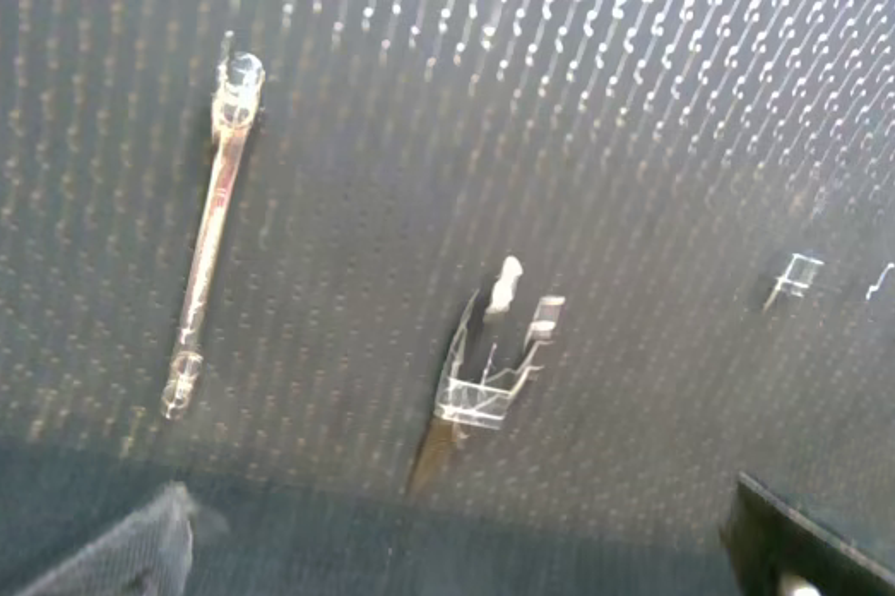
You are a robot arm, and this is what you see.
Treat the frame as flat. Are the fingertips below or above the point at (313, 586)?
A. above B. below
A.
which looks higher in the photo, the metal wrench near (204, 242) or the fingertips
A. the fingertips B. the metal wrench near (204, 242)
B.
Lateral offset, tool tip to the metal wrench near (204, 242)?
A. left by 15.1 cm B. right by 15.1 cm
A.
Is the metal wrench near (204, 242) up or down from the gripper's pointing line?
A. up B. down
B.
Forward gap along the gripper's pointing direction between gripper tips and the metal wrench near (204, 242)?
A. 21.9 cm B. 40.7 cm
A.
